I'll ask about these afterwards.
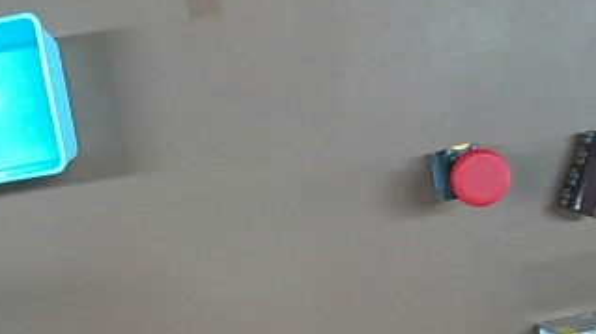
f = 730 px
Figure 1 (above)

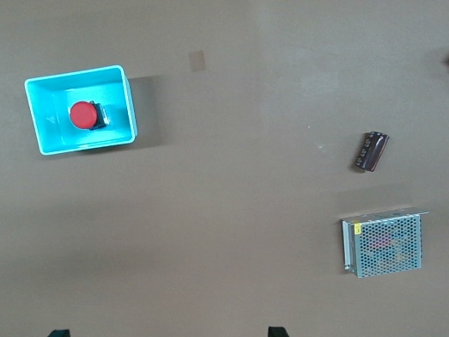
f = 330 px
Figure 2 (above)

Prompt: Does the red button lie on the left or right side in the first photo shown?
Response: right

